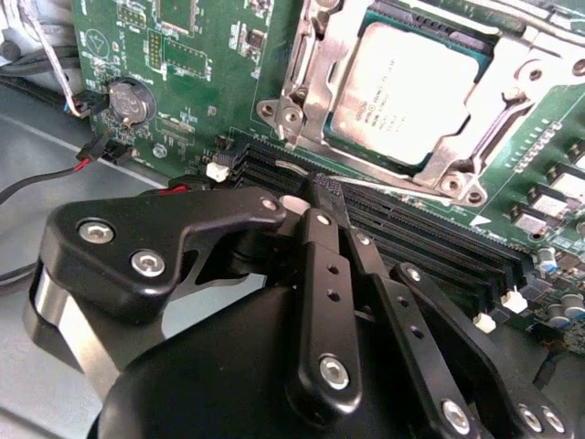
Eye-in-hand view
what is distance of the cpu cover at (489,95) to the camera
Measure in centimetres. 11.8 centimetres
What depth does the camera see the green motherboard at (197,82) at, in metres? 0.159 metres
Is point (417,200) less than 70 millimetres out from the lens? no
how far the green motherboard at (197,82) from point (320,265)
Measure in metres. 0.109 metres
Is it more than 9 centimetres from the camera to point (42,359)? yes
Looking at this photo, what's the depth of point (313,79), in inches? 5.2 inches
